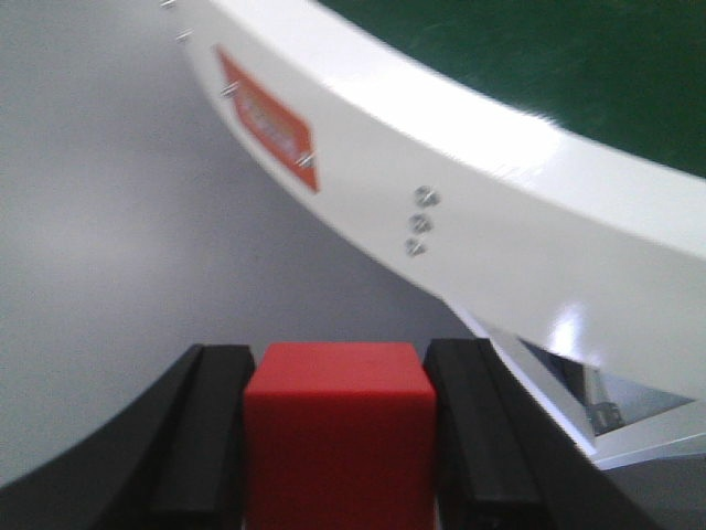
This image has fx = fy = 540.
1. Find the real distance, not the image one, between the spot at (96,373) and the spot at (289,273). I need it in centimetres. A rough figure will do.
43 centimeters
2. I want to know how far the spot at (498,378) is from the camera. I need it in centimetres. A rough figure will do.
10 centimeters
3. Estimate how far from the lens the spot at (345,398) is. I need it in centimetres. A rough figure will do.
10 centimeters
